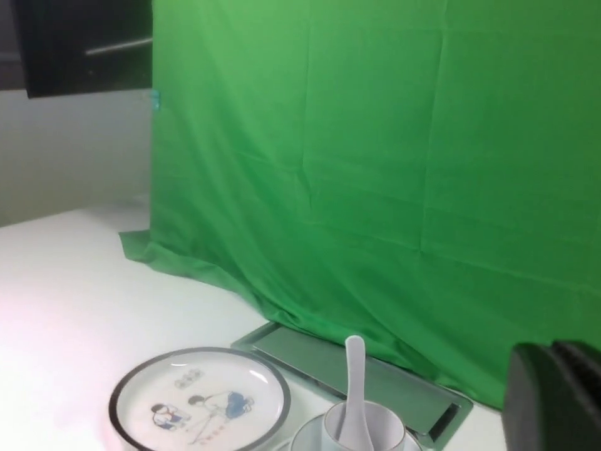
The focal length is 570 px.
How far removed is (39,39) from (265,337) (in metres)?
0.81

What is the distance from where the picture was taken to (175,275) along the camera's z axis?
937 millimetres

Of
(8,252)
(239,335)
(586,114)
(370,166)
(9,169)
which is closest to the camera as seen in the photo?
(586,114)

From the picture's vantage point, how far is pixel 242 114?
0.83m

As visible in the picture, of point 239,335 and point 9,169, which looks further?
point 9,169

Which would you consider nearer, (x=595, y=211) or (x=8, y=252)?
(x=595, y=211)

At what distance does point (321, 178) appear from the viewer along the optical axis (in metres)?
0.77

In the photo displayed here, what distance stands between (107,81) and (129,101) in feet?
2.80

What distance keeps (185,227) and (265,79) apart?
298 mm

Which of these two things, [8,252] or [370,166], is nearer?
[370,166]

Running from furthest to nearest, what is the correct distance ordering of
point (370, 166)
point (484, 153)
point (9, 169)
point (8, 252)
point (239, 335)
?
point (9, 169), point (8, 252), point (239, 335), point (370, 166), point (484, 153)

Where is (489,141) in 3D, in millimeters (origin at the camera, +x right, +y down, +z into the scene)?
(208, -92, 616)

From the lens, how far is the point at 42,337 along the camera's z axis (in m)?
0.75

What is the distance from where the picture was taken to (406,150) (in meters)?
0.68

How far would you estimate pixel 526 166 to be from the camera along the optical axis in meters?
0.60

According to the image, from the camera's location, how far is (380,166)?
0.71m

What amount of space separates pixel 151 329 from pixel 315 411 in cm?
26.8

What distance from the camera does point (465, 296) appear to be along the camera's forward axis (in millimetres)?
670

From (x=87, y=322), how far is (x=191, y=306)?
13.9 cm

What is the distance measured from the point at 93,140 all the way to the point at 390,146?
151.7 cm

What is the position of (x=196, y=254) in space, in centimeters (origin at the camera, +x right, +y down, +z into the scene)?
(-17.0, 4.7, 94.9)

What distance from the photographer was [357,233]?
0.75 metres

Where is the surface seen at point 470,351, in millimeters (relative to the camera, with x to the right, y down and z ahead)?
(208, 155, 681)
